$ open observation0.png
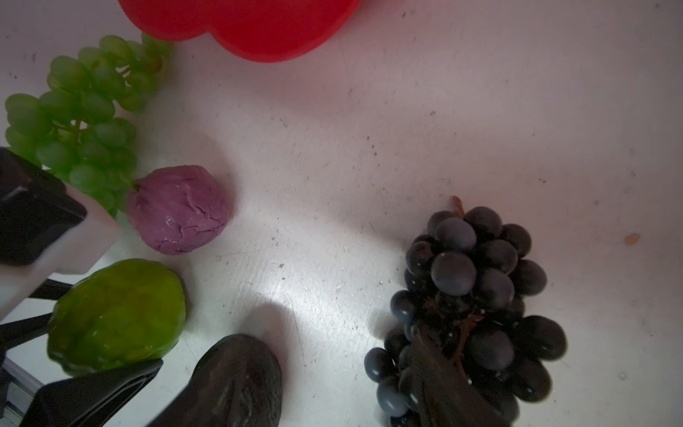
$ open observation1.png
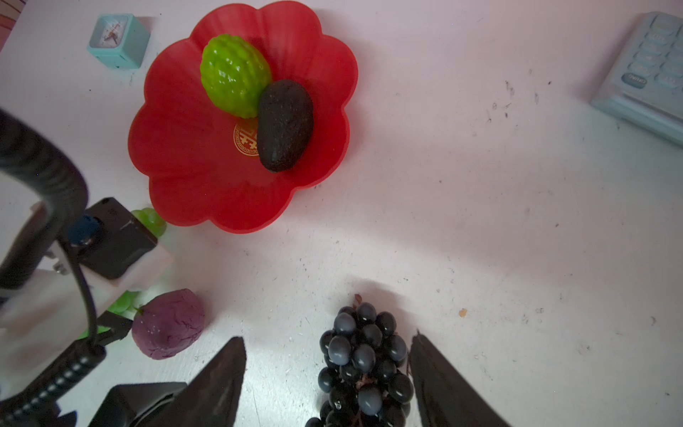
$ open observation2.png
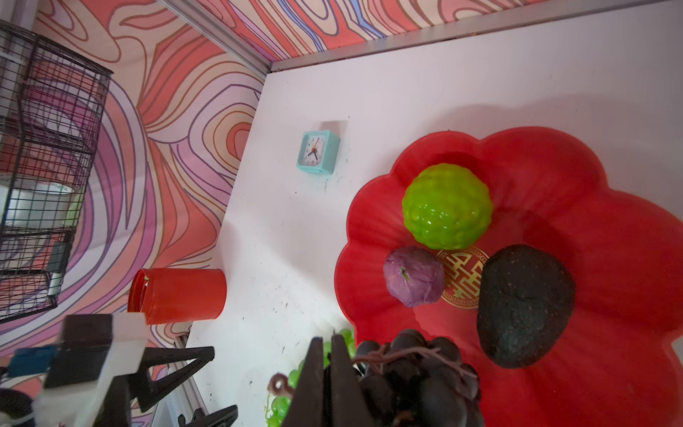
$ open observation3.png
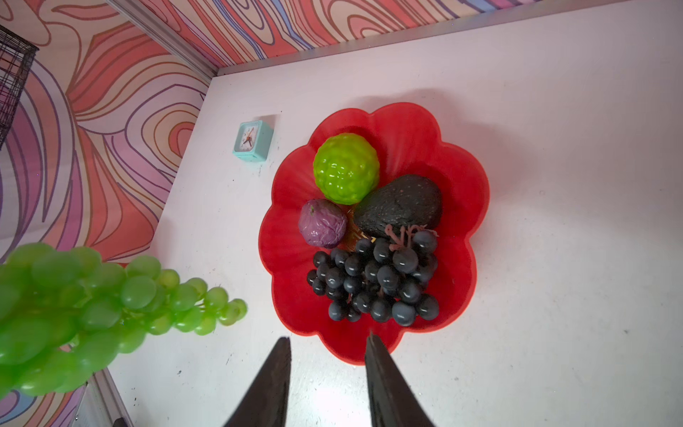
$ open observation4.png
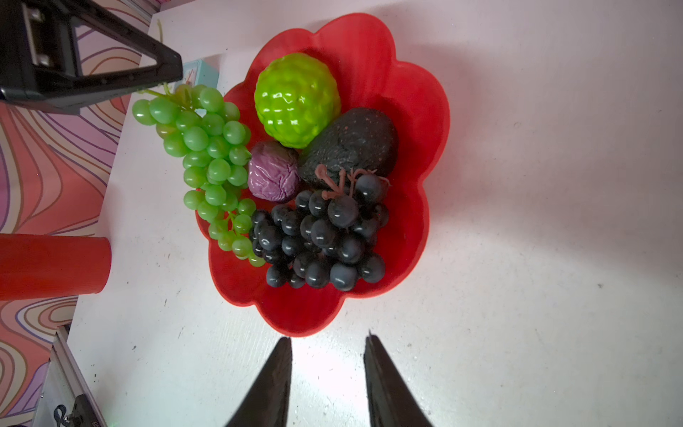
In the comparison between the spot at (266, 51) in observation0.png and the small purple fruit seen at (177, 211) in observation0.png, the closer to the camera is the spot at (266, 51) in observation0.png.
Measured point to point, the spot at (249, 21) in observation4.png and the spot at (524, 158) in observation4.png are 395 mm apart.
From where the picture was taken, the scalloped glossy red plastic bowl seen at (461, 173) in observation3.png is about 218 mm away.
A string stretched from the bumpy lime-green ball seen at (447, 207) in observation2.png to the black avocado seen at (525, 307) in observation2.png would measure 85 mm.
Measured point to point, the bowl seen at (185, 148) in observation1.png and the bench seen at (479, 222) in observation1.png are 349 mm apart.
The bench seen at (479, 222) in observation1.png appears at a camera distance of 240 mm.
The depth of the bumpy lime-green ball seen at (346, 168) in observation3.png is 255 mm.
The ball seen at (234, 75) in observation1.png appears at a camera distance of 251 mm.
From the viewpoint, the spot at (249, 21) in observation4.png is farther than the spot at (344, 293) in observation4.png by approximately 189 mm.
